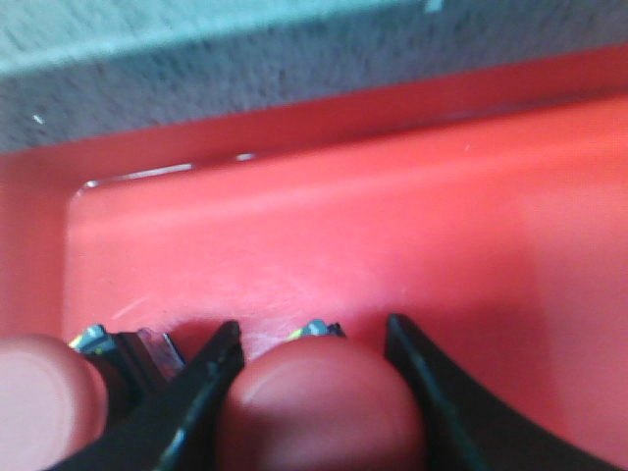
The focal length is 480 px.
**Question:** Find which of the point at <250, 387> and the point at <479, 26> lies farther from the camera.
**Answer:** point at <479, 26>

**Question:** how far away is the point at <537, 208> from the camera in this shot
Use centimeters. Number only.
**Answer:** 18.1

**Question:** Range to the point at <114, 331> (centimeters)? Number only.
**Answer:** 18.7

